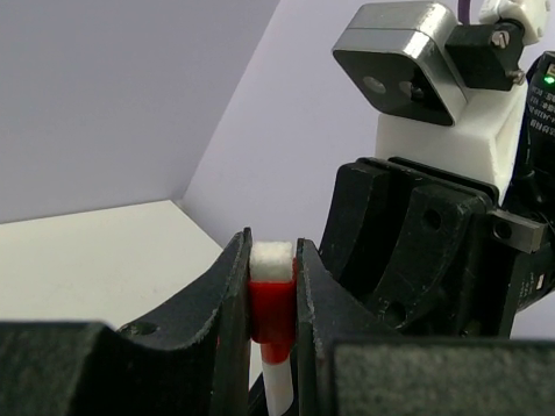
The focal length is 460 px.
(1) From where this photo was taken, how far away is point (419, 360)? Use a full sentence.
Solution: The range from the camera to point (419, 360) is 0.033 m.
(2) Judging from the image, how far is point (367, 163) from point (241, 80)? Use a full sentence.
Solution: The vector from point (367, 163) to point (241, 80) has a length of 0.774 m.
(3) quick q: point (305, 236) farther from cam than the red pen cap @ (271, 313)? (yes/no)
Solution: yes
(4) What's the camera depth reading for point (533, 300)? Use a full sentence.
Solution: The z-distance from the camera to point (533, 300) is 0.194 m.
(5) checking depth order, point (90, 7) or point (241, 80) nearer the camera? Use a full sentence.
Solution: Looking at point (90, 7) and point (241, 80), the camera sits closer to point (90, 7).
